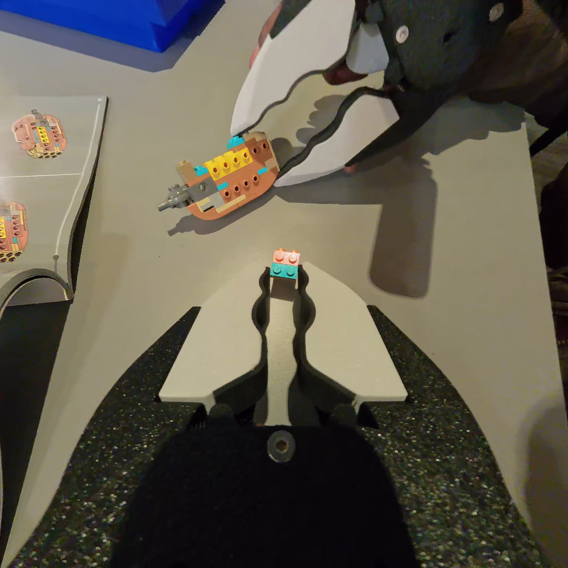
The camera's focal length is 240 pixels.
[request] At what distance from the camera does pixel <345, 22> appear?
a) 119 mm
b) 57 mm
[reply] a
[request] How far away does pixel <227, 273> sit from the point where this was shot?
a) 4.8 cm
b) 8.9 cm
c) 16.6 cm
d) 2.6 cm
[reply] c
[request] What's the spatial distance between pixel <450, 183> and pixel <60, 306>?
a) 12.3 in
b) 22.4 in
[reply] a
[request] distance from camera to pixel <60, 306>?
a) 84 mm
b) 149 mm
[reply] b
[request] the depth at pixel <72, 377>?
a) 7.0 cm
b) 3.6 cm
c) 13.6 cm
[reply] c
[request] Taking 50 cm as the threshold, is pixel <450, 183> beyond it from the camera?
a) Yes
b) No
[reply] b
